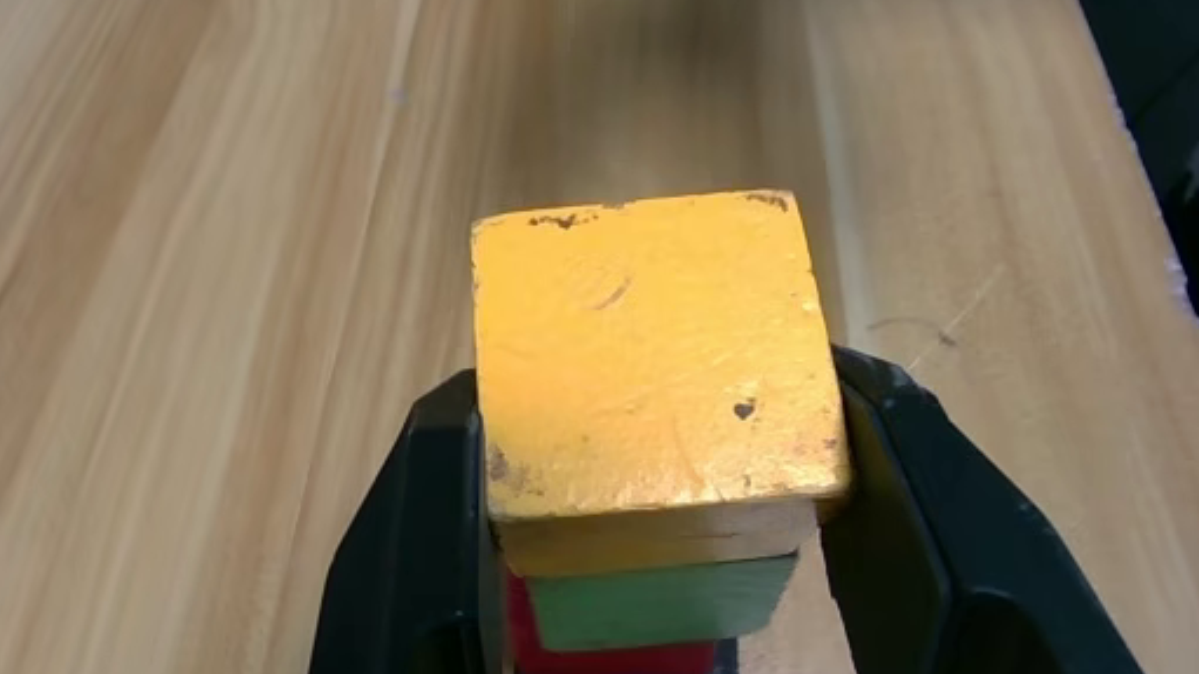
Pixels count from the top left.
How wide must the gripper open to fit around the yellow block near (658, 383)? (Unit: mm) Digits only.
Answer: 40
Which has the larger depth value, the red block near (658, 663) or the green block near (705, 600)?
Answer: red block
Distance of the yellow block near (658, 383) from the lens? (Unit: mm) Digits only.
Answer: 106
